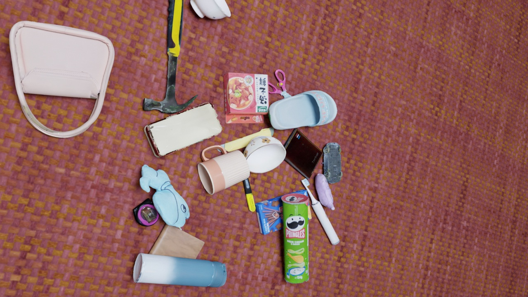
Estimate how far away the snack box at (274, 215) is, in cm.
104.9
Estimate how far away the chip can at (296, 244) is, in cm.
101.5
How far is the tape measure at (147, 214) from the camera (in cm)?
88.4
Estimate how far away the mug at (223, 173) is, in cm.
95.0
